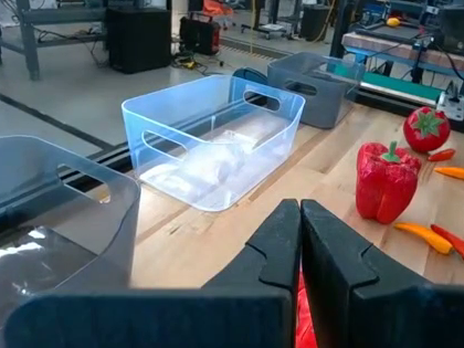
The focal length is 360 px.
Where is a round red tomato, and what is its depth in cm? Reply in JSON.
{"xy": [425, 126], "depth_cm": 52.8}
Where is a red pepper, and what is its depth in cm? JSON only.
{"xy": [389, 168], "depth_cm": 34.8}
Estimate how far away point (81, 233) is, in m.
0.302
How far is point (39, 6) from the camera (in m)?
3.357
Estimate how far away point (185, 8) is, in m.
4.710
